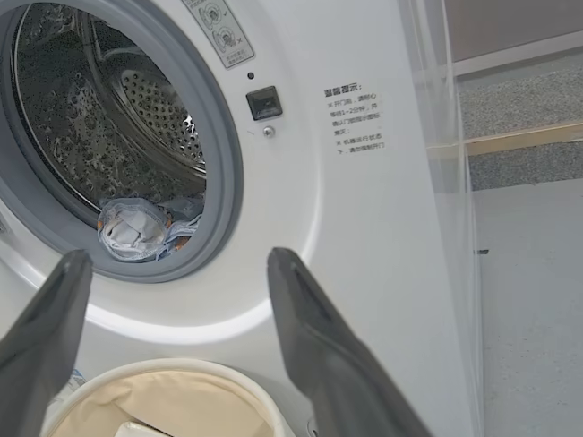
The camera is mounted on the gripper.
please estimate depth for point (x=368, y=277)
A) 1489 mm
B) 751 mm
C) 2953 mm
D) 379 mm
-> D) 379 mm
Would you say point (x=3, y=101) sits under 200 mm away from the camera?
A) No
B) Yes
-> A) No
In terms of distance to the camera, which is greater: point (x=120, y=312) or point (x=396, y=105)?
A) point (x=120, y=312)
B) point (x=396, y=105)
-> A) point (x=120, y=312)
Quick check: how far is point (x=257, y=245) from point (x=3, y=101)?
A) 553 mm
B) 351 mm
-> B) 351 mm
In this picture, how far from the camera is point (x=151, y=249)?
A) 510 mm
B) 312 mm
-> A) 510 mm
Can you tell if point (x=257, y=245) is more than 500 mm away from the camera?
A) No
B) Yes
-> A) No
